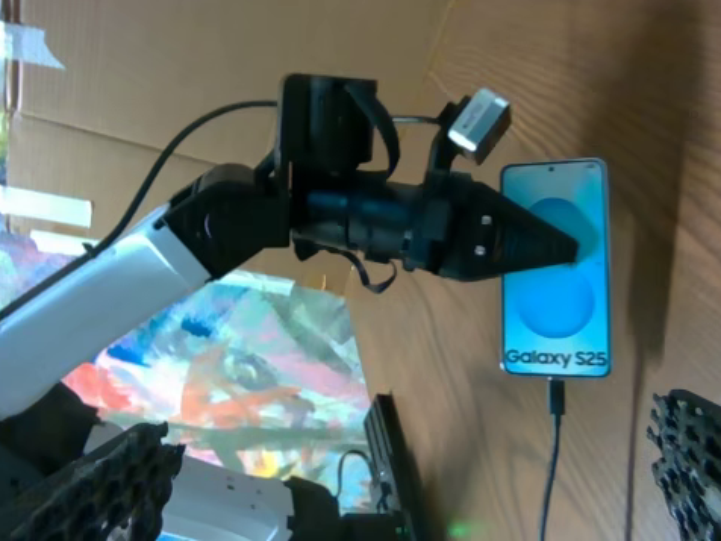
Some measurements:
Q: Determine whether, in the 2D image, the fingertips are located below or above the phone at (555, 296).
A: Below.
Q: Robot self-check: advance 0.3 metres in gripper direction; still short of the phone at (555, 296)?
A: Nope.
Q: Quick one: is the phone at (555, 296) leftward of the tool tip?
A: Nope.
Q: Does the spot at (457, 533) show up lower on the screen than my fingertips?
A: Yep.
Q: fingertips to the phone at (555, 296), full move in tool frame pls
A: Right: 0.101 metres / down: 0.076 metres / forward: 0.204 metres.
